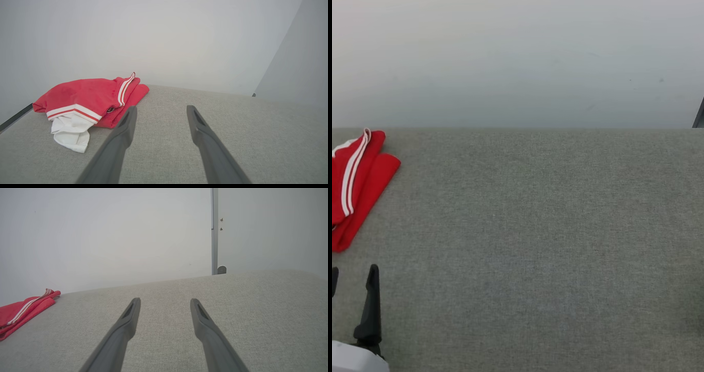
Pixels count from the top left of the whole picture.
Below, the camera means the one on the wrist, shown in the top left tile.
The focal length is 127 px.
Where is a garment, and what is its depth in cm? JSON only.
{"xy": [84, 99], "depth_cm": 23.7}
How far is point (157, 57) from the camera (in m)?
0.65
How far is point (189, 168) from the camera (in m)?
0.20
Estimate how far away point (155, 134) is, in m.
0.26
